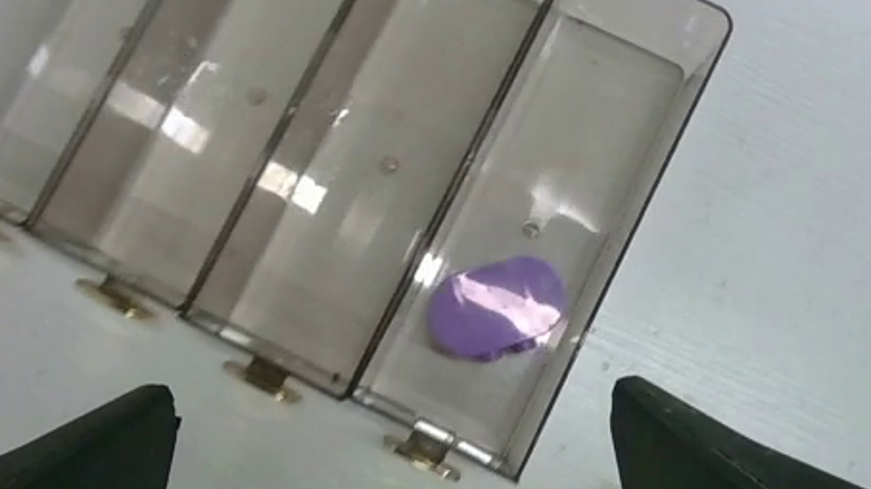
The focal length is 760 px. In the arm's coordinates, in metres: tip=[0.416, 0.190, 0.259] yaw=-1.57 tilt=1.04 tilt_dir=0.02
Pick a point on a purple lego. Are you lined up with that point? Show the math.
Purple lego: pixel (494, 311)
Where the gripper would land if it went straight down: (419, 414)
Offset right in the picture: about 0.034 m
Offset up in the picture: about 0.046 m
Picture right, in the arm's axes = (cos(yaw), sin(yaw)) = (cos(-1.57), sin(-1.57)) = (0.001, -1.000)
Picture up, in the arm's axes = (-sin(yaw), cos(yaw)) = (1.000, 0.001)
Move = offset right * picture right + offset up * picture up = 0.034 * (0.001, -1.000) + 0.046 * (1.000, 0.001) = (0.046, -0.034) m
New position = tip + move = (0.416, 0.190) + (0.046, -0.034) = (0.462, 0.156) m
Length of the move = sqrt(0.046^2 + (-0.034)^2) = 0.057 m
Lined up (within 0.02 m)? 0.057 >= 0.02, so no
